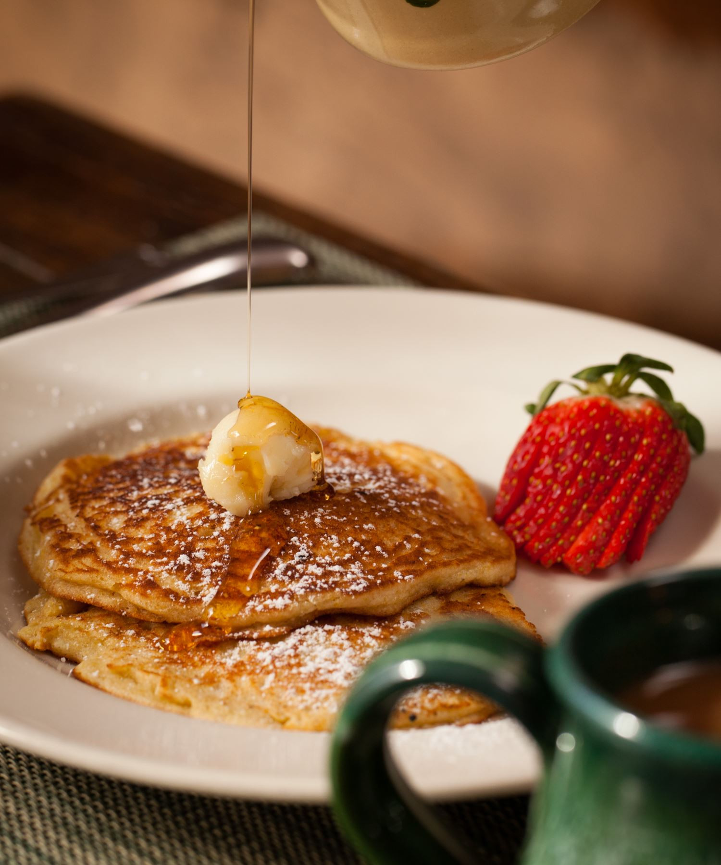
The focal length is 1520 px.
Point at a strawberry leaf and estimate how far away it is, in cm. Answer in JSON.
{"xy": [643, 363], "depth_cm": 39.5}
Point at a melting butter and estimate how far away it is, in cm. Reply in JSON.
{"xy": [260, 458], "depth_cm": 35.9}
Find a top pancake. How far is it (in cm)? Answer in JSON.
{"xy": [269, 551], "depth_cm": 35.3}
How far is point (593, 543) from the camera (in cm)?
38.5
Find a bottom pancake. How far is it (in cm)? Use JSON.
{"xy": [257, 663], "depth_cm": 33.1}
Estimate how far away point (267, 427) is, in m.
0.36
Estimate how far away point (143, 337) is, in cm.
47.5
